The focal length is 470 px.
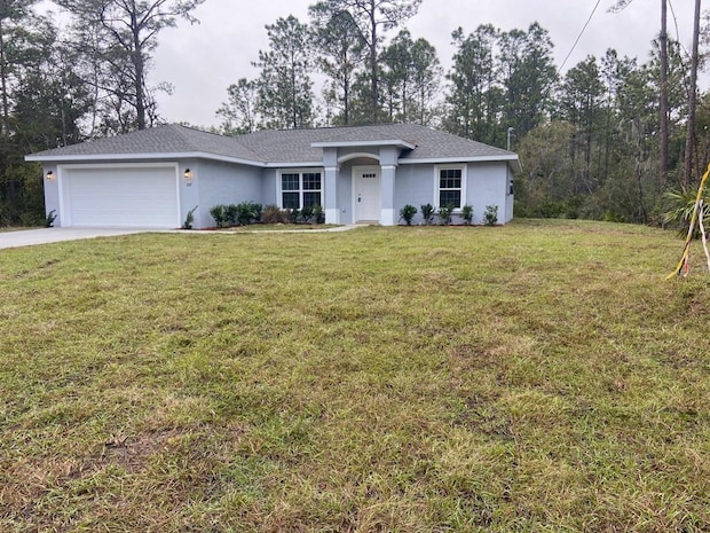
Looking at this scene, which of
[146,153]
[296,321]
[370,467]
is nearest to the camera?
[370,467]

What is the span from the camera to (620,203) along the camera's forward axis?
22659 millimetres

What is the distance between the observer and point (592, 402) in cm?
285

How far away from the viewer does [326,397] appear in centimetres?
297

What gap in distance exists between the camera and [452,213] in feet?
50.3

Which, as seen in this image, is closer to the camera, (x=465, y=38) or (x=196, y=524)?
(x=196, y=524)

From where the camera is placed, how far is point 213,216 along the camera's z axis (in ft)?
47.5

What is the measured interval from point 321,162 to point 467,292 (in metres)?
11.7

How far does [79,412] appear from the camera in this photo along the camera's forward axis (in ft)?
9.06

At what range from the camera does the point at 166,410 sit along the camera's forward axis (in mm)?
2782

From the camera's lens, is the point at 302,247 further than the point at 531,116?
No

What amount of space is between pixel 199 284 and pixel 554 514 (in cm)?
453

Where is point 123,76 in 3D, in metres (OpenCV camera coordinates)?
(-12.00, -9.84, 24.48)

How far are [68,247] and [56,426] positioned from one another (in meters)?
7.24

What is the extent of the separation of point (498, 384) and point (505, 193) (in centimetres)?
1300

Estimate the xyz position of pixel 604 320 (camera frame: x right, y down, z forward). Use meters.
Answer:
(2.21, 0.48, 4.15)

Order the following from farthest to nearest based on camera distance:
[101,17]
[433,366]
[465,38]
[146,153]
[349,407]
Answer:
[465,38]
[101,17]
[146,153]
[433,366]
[349,407]

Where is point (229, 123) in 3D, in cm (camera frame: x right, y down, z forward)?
(-929, -1060, 3495)

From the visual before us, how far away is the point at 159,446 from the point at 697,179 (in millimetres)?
18832

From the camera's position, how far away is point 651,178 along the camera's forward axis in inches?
907

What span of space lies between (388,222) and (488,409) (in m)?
12.5

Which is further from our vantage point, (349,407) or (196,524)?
(349,407)

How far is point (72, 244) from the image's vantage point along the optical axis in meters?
9.12
